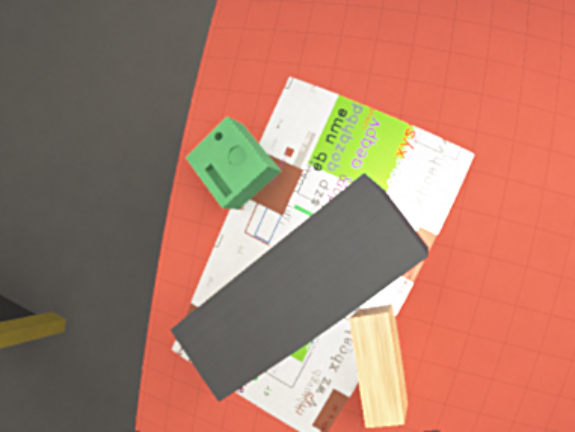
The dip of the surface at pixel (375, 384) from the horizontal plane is 0 degrees.
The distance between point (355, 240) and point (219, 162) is 8.4 in.
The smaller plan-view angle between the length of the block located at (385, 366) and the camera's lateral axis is 79 degrees.
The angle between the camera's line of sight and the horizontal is 71 degrees.
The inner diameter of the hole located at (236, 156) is 0.9 in.
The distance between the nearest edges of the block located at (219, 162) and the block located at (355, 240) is 3.5 in.
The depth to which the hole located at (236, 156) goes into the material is 0.2 in.
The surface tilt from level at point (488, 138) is 0 degrees.
